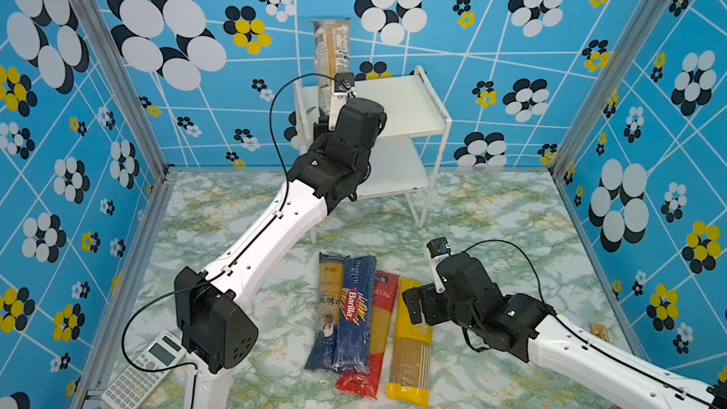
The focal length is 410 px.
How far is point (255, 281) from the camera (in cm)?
52.0
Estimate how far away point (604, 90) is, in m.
1.019
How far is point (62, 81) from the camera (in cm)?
83.8
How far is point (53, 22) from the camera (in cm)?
81.0
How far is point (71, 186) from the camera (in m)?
0.867
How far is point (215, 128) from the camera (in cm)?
115.5
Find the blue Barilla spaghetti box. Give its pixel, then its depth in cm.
(359, 275), 95.1 cm
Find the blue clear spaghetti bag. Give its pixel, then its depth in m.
(322, 356), 0.849 m
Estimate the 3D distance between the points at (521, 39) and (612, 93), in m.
0.278
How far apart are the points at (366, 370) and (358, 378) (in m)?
0.027
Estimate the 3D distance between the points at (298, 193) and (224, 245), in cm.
57.0
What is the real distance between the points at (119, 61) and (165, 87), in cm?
11.5
